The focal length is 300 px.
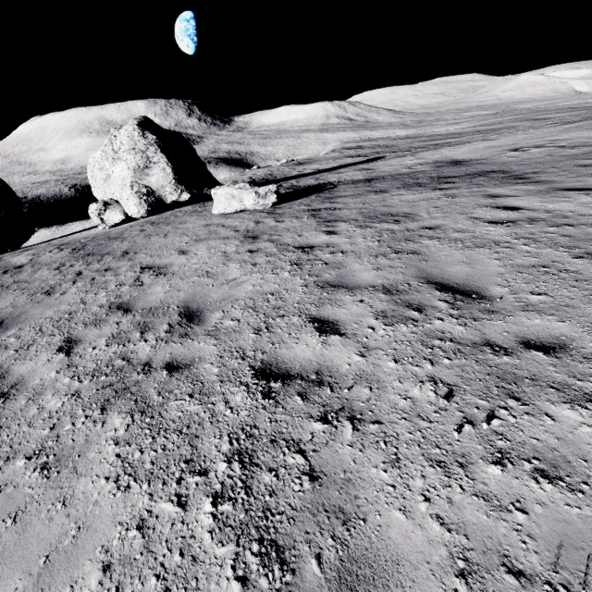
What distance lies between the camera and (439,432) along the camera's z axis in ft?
7.88

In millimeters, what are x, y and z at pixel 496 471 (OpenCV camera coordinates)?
(1411, 1235, 2086)

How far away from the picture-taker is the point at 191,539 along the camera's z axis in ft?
6.67

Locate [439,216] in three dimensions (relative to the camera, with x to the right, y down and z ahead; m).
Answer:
(3.46, -1.90, 7.11)

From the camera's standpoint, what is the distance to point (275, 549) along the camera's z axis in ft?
6.24

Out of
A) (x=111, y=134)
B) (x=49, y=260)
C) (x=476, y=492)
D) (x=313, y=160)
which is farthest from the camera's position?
(x=313, y=160)

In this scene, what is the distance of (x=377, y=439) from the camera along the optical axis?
2.44 meters

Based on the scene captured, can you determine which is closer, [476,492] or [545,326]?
[476,492]

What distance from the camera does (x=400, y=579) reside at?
5.54 feet

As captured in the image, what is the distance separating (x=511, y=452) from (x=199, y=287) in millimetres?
5302

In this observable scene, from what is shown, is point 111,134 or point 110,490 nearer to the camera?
point 110,490

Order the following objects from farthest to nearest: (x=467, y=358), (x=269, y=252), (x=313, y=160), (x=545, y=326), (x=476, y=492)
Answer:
(x=313, y=160)
(x=269, y=252)
(x=545, y=326)
(x=467, y=358)
(x=476, y=492)

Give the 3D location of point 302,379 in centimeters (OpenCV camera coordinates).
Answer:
(7, 90, 318)

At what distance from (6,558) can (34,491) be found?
0.50 meters

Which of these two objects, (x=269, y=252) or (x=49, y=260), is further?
(x=49, y=260)

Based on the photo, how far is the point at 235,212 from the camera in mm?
12617

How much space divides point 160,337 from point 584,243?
22.4ft

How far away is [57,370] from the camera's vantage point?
13.6 feet

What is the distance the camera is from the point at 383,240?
6.43 metres

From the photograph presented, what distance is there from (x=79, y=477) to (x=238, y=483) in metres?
1.48

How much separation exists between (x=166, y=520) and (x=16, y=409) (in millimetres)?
2789

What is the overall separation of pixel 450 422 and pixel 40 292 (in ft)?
29.6

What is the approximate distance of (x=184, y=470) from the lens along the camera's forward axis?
2.49 m
